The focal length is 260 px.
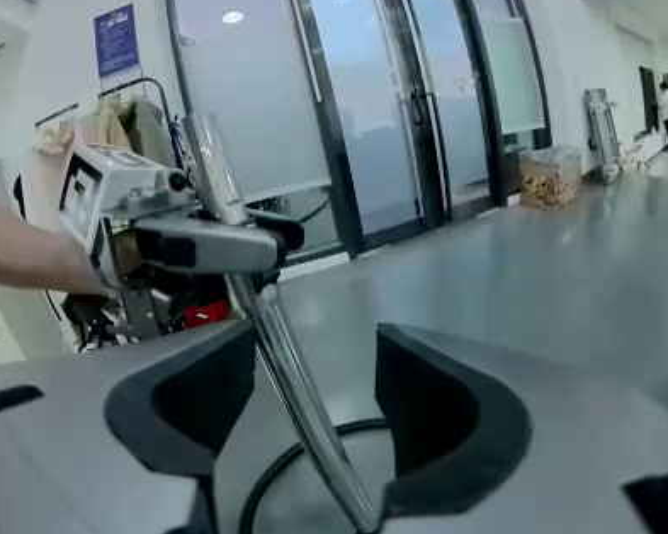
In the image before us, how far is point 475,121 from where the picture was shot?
2068mm

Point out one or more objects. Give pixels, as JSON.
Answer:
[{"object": "tube", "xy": [284, 380]}]

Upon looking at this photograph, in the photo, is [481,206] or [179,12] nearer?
[179,12]

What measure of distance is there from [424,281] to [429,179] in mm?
985

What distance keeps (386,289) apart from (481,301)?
0.58 m

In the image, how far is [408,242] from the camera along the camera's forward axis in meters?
2.27

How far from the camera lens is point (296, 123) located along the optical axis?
1.72 metres

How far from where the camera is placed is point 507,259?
5.492 ft

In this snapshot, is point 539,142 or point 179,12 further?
point 539,142

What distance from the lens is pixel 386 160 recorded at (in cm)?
201.3

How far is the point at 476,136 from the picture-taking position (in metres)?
2.13

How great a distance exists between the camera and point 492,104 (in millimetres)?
1975

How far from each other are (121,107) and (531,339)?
7.598ft

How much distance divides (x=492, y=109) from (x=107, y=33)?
10.901ft

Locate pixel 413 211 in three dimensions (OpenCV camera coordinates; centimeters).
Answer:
(71.9, -47.2, 225.6)

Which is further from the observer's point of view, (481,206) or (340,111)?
(481,206)

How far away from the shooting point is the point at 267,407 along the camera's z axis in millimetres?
1069

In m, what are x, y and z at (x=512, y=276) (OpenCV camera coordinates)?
(1.104, 0.101, 1.500)
